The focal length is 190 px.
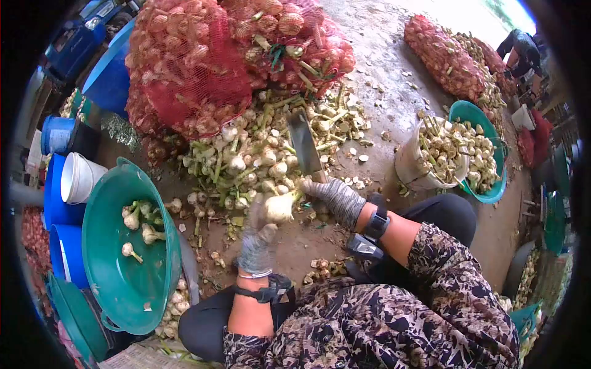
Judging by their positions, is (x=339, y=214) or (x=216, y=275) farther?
(x=216, y=275)

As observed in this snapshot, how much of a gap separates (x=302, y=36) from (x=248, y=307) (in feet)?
2.12

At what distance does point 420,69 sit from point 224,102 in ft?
3.74

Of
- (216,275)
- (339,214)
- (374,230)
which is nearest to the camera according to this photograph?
(374,230)

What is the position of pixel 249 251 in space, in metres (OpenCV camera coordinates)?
(-0.086, 0.114, 0.320)

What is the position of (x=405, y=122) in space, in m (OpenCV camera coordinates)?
(0.525, -0.318, 0.768)

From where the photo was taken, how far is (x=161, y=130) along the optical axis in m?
0.53

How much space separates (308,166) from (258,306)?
0.974 feet

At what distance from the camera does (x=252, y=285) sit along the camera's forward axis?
1.052ft

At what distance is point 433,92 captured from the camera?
0.80 meters

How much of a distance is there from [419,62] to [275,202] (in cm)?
125.8

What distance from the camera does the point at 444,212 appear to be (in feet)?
1.05

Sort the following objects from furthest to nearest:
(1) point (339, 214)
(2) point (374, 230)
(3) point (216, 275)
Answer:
(3) point (216, 275) > (1) point (339, 214) > (2) point (374, 230)

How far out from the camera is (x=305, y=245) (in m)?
0.71

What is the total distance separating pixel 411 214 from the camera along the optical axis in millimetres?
382

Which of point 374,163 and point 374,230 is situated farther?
point 374,163

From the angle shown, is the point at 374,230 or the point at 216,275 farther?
the point at 216,275

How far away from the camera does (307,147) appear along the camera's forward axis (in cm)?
36.9

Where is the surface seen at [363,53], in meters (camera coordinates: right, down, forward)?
(0.398, -0.802, 0.862)

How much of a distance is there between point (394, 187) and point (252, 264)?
2.189ft

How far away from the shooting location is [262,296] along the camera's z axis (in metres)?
0.32

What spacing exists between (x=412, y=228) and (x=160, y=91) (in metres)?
0.72

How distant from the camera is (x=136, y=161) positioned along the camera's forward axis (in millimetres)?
845
